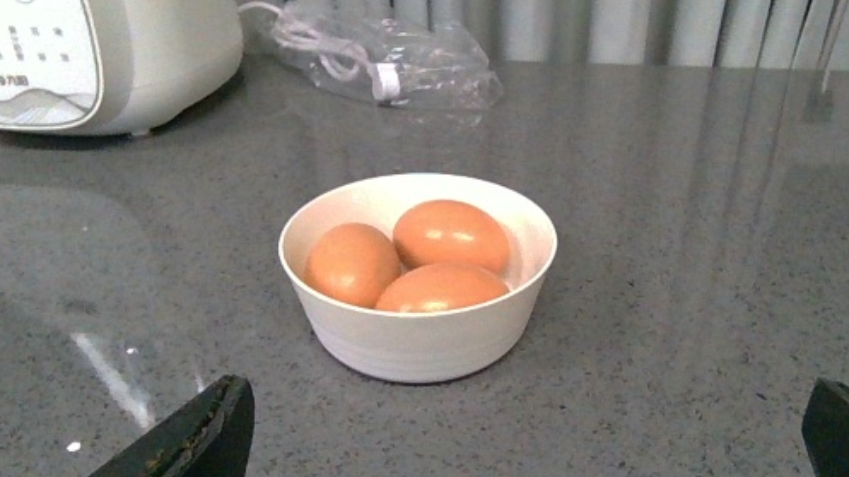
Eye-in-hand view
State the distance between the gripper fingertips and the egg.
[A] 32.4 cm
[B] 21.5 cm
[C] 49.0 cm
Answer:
B
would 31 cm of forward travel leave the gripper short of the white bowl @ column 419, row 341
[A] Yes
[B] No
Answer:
B
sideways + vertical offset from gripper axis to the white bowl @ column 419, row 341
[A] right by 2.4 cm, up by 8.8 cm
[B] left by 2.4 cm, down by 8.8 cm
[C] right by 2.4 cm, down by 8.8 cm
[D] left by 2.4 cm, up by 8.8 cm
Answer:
B
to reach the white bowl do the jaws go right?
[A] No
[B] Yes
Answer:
A
